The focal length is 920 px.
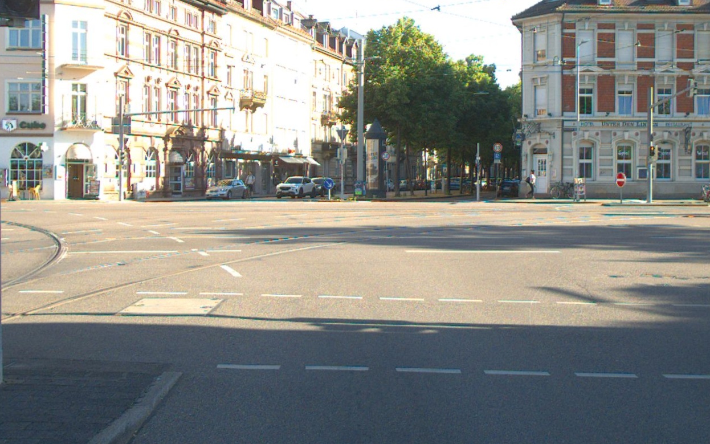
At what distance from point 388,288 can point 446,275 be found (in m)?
1.72

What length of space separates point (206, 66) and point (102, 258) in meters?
60.0

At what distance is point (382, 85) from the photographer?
219ft

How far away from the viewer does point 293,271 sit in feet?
43.3

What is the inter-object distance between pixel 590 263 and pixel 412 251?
10.7ft

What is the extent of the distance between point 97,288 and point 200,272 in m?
2.09

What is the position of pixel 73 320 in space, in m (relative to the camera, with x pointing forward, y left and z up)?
(8.67, 2.62, -0.87)

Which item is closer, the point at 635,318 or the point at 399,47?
the point at 635,318

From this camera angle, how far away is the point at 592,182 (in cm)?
5753

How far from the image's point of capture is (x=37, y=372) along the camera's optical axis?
671 cm

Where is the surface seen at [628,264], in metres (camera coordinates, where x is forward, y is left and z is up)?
(14.87, -4.43, -0.66)

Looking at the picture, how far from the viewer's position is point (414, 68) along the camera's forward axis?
69.6 m

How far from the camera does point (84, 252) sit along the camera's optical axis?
16.1m

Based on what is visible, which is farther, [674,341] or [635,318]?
[635,318]

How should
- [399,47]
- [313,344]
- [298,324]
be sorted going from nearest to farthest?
[313,344]
[298,324]
[399,47]

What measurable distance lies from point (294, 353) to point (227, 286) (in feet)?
13.4

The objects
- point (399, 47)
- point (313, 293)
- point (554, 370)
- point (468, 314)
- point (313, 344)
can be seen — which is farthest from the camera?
point (399, 47)

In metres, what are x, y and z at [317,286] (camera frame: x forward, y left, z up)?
(11.61, 0.47, -0.77)

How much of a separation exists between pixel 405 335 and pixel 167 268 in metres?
6.00

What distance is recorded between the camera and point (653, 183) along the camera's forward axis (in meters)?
57.5

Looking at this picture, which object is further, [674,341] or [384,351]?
[674,341]

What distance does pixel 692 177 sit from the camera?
57.6 meters

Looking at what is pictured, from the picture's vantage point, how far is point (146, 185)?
6368 cm
